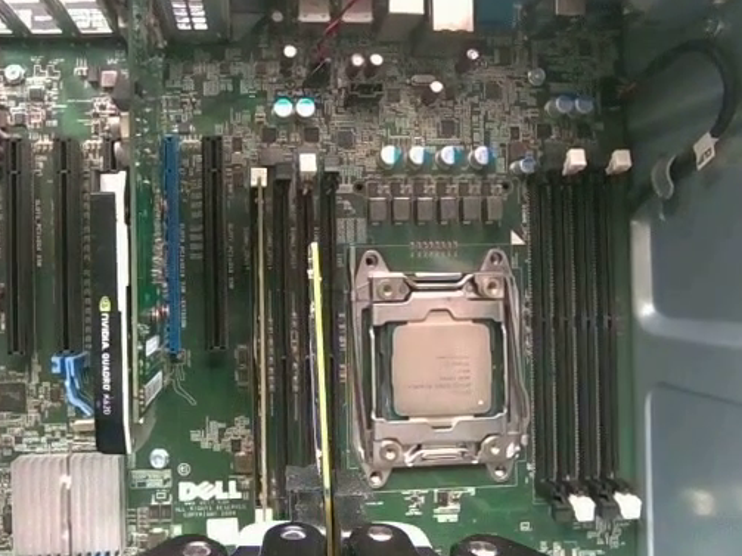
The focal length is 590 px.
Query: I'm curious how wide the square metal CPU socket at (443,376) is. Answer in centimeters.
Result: 4.3 centimeters
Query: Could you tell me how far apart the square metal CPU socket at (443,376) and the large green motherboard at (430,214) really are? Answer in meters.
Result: 0.070 meters
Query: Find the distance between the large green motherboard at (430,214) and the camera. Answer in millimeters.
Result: 251 millimeters
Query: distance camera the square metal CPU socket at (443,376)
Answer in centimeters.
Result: 25.0 centimeters
